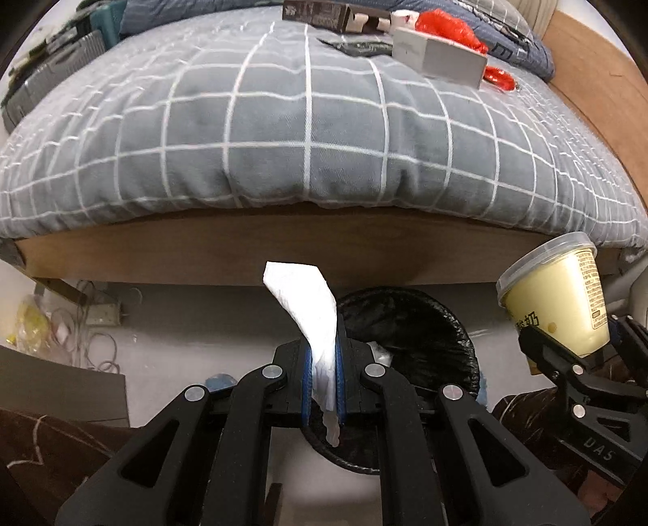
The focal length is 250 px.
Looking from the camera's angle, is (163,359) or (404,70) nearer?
(404,70)

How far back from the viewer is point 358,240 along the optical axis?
24.2cm

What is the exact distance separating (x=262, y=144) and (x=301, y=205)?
79mm

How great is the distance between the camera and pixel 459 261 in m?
0.295

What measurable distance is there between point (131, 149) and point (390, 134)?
0.177 m

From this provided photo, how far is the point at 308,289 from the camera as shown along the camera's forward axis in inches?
4.84

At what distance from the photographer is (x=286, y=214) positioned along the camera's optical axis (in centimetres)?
20.3

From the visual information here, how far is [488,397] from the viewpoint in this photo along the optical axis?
0.516 meters

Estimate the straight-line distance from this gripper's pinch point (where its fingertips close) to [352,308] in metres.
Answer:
0.238

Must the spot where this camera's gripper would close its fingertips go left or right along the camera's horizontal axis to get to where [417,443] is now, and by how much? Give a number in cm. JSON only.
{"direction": "right", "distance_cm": 2.3}

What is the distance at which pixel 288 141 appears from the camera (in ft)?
0.423

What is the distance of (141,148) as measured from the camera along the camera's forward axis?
0.123 m

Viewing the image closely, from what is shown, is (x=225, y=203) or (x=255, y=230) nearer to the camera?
(x=225, y=203)

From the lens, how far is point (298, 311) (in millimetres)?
115

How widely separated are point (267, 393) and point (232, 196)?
0.125 m

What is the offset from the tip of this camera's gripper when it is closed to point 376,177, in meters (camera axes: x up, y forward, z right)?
(0.089, 0.014, 0.034)

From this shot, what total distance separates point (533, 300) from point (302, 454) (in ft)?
1.834

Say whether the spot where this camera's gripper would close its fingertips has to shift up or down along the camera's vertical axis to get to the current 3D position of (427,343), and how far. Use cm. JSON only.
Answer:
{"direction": "down", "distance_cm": 10.0}

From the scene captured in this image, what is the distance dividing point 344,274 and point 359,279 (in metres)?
0.027

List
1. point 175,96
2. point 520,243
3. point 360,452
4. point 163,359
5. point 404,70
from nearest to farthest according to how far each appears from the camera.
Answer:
1. point 175,96
2. point 404,70
3. point 520,243
4. point 360,452
5. point 163,359

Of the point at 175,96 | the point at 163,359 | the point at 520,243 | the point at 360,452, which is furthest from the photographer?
the point at 163,359

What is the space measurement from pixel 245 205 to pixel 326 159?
65 millimetres

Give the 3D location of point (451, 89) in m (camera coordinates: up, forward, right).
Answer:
(0.146, 0.146, 0.107)

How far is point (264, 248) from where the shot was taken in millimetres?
249

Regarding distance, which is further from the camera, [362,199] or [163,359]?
[163,359]

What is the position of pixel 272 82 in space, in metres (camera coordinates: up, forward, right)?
(0.120, 0.128, -0.032)

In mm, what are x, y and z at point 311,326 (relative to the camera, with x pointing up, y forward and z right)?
(-27, 110, -5)
